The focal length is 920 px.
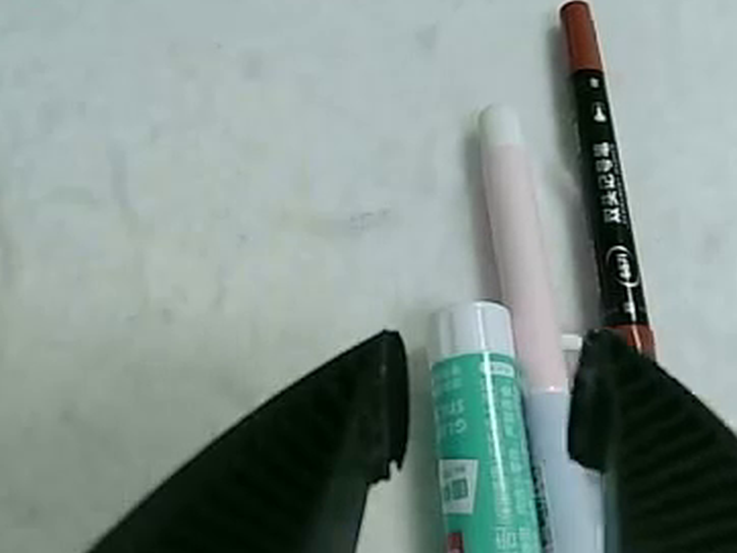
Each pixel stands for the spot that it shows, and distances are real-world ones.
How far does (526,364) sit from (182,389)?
8.9 cm

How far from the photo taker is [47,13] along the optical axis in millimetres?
299

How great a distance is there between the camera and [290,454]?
0.116 metres

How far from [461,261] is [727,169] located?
9.5 cm

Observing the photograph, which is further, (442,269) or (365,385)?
(442,269)

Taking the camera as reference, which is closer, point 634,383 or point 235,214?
point 634,383

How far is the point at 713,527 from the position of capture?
0.097 m

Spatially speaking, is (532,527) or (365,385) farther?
(532,527)

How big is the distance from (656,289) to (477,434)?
79 millimetres

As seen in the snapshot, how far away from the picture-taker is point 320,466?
11.4 centimetres

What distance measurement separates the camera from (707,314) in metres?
0.259

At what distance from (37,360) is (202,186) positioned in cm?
6.5

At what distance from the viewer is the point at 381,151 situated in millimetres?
279

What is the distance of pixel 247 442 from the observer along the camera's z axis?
4.62 inches

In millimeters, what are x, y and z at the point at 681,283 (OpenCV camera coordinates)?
(92, 2, 264)

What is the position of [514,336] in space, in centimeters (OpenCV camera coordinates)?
(3.9, 1.6, 24.5)

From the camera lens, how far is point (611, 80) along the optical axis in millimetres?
298
